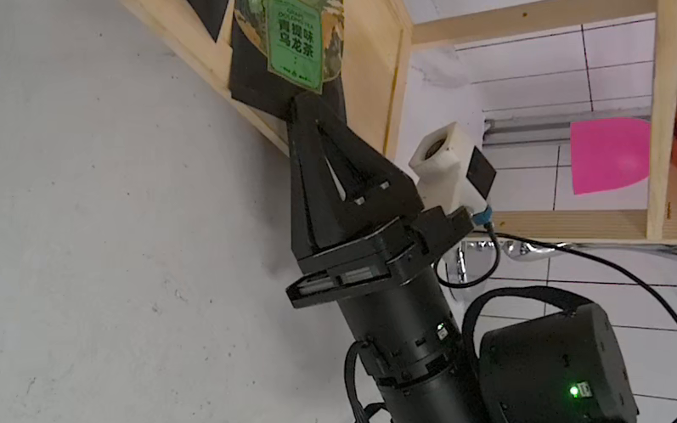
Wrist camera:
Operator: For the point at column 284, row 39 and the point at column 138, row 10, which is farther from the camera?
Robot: The point at column 284, row 39.
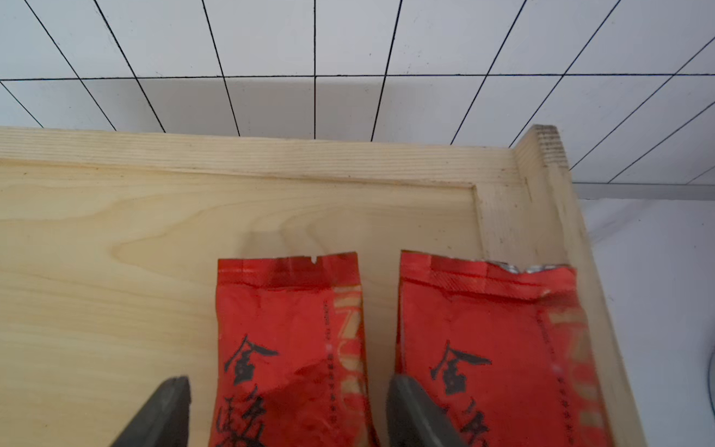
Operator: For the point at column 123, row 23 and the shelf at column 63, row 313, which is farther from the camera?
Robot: The point at column 123, row 23.
